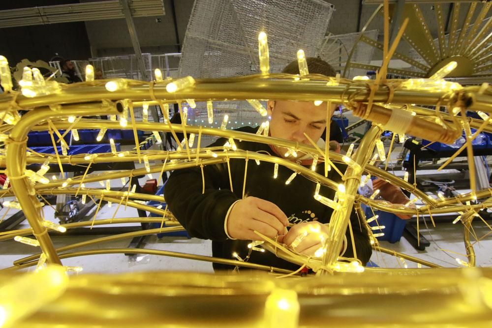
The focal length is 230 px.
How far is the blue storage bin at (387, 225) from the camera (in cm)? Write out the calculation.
Edge pixels: (361, 207), (406, 220)
True size: about 29.8 cm
Apparent size = sqrt((406 - 361)^2 + (220 - 207)^2) = 47 px
Distance = focal length * true size / apparent size = 230 * 29.8 / 47 = 145.8 cm
